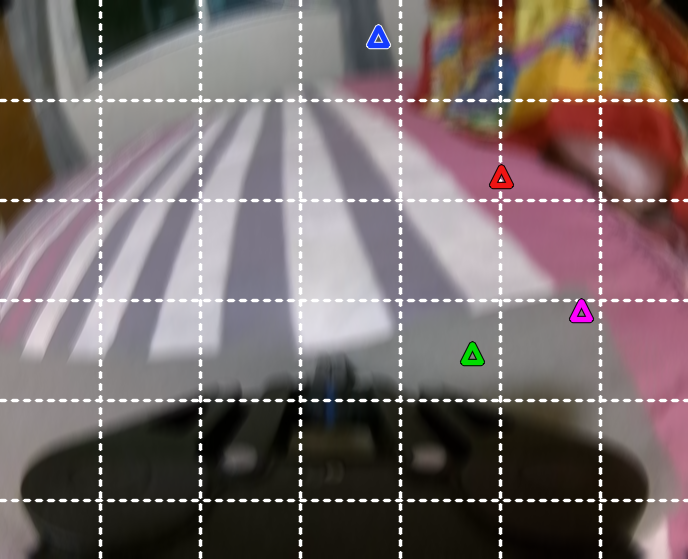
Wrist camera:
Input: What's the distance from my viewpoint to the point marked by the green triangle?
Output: around 15.8 cm
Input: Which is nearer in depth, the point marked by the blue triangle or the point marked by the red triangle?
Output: the point marked by the red triangle
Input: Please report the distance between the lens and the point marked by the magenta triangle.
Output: around 16.2 cm
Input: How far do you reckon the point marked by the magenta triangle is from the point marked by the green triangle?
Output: around 8.4 cm
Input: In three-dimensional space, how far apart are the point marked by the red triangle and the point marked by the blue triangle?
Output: around 162.6 cm
